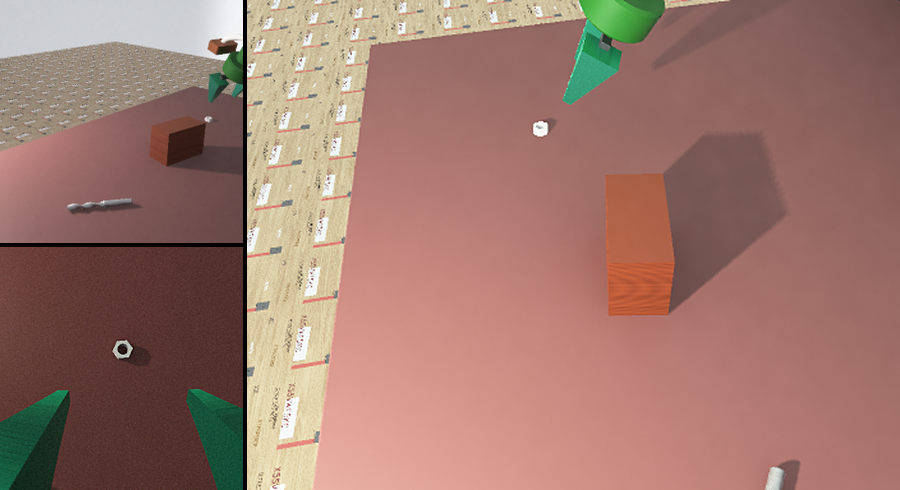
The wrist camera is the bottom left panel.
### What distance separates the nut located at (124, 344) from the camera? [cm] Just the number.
18.9

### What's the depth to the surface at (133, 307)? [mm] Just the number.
200

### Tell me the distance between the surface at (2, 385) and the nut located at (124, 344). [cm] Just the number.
13.1

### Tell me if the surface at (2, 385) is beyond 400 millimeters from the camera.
No

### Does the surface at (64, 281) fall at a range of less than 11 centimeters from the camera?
No

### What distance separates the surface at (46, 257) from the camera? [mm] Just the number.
196

